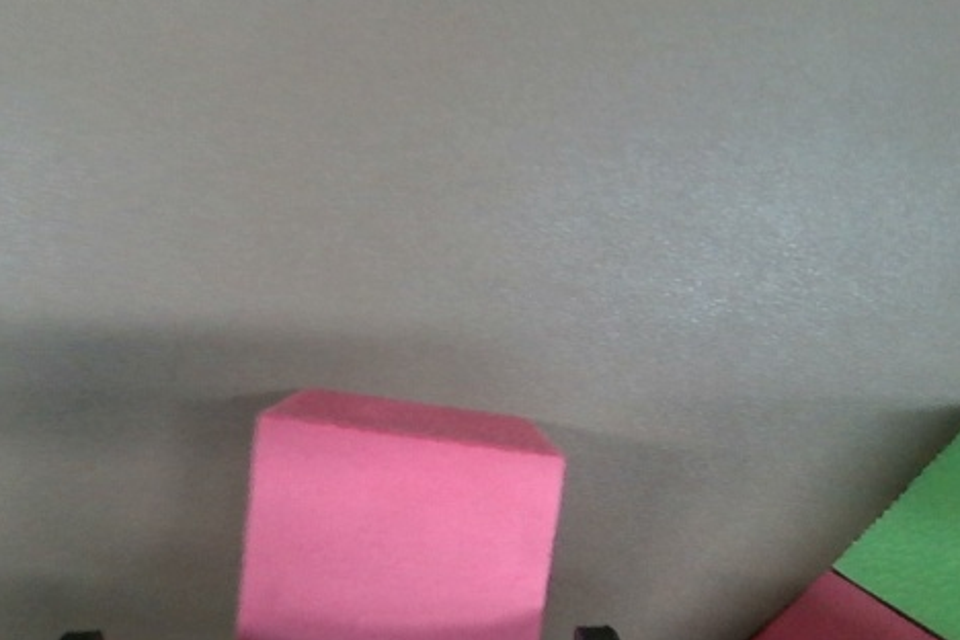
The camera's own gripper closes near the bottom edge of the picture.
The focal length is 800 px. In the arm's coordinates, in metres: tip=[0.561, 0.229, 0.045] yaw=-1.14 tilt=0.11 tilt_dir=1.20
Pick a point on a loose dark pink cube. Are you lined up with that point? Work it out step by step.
Loose dark pink cube: pixel (401, 558)
Where the gripper would land: (342, 638)
Offset right in the image ~ 0.013 m
Offset up in the image ~ 0.021 m
Image right, in the arm's axes = (cos(yaw), sin(yaw)) = (cos(-1.14), sin(-1.14)) = (0.418, -0.909)
Image up, in the arm's axes = (-sin(yaw), cos(yaw)) = (0.909, 0.418)
Move = offset right * image right + offset up * image up = 0.013 * (0.418, -0.909) + 0.021 * (0.909, 0.418) = (0.025, -0.003) m
New position = tip + move = (0.561, 0.229) + (0.025, -0.003) = (0.586, 0.226) m
Distance to move = sqrt(0.025**2 + (-0.003)**2) = 0.025 m
Lined up (within 0.02 m)? 0.025 >= 0.02, so no
